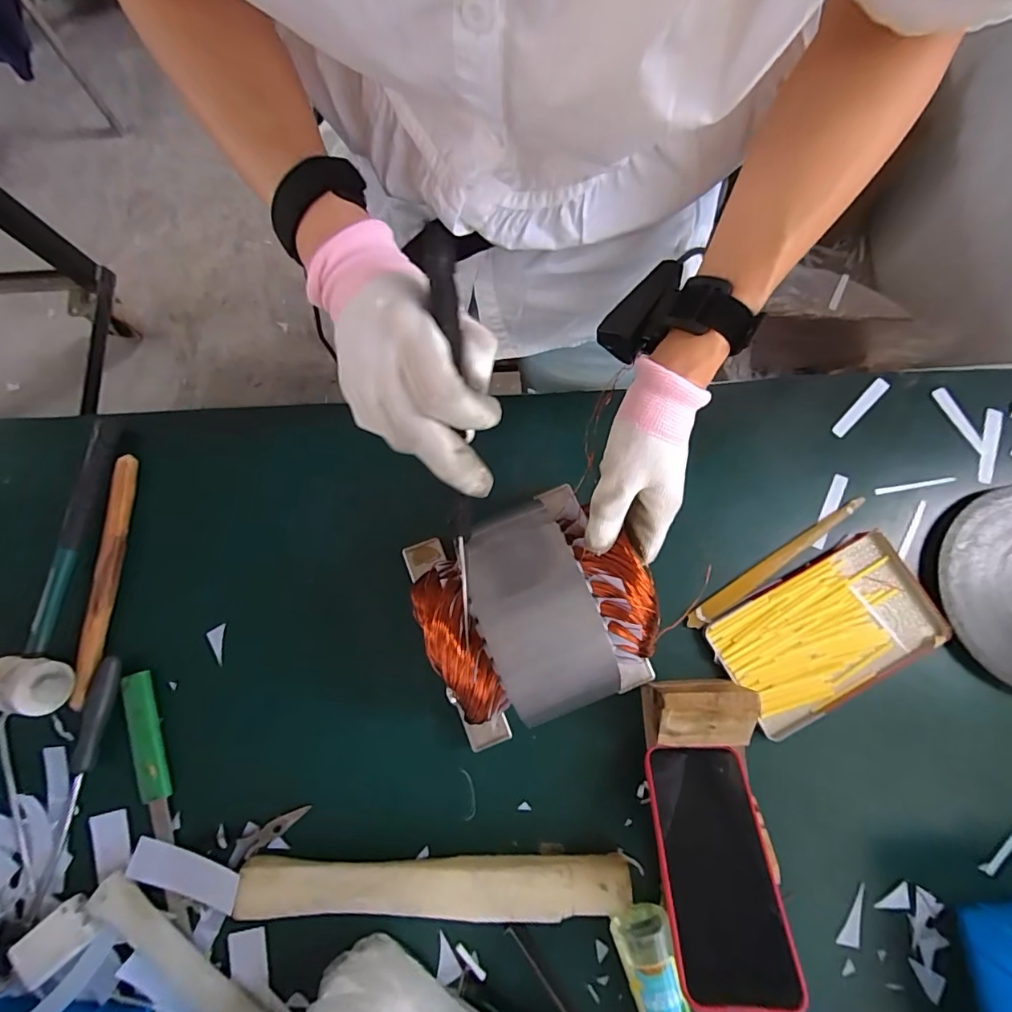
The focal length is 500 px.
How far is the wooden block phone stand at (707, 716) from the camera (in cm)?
43.5
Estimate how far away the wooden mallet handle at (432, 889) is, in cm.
42.8
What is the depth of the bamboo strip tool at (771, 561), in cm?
48.7
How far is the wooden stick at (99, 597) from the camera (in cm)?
49.5
